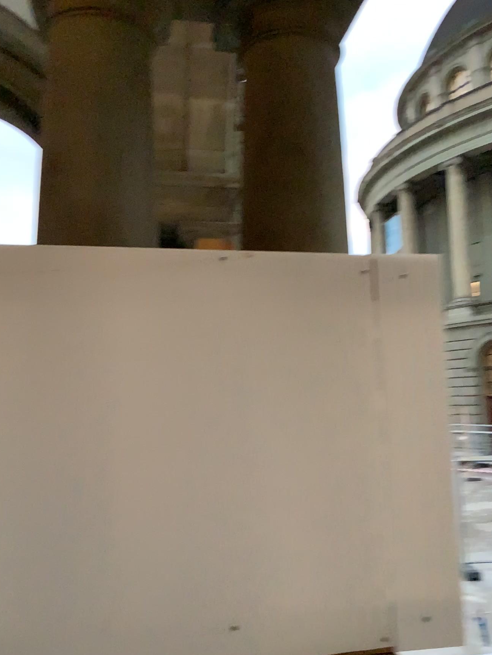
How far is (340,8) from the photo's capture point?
2036 mm

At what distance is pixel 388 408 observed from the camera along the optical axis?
172cm

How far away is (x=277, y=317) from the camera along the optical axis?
1.70 meters

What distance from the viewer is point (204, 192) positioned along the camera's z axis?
4.91 meters

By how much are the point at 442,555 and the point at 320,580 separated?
357mm

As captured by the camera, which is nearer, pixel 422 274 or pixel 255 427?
pixel 255 427

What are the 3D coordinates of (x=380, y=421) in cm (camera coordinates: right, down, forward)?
(38, 27, 171)

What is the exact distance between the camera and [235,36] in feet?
7.11

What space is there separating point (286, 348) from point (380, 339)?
28 cm

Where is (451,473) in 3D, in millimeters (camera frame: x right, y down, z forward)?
(592, 420, 1747)

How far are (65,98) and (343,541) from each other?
5.06ft

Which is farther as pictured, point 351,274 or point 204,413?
point 351,274

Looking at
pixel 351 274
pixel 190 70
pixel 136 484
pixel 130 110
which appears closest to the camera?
pixel 136 484

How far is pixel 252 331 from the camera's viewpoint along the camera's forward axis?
169 cm

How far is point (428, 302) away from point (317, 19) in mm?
1038

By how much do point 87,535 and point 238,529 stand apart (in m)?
0.38

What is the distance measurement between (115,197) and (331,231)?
2.24ft

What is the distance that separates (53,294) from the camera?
1609mm

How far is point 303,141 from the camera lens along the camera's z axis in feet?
6.32

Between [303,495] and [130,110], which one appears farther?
[130,110]

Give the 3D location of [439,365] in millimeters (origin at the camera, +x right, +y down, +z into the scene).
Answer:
(568, 111, 1766)

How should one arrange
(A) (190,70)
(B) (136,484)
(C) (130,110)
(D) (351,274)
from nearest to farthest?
(B) (136,484) → (D) (351,274) → (C) (130,110) → (A) (190,70)

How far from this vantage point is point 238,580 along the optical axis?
1594 mm
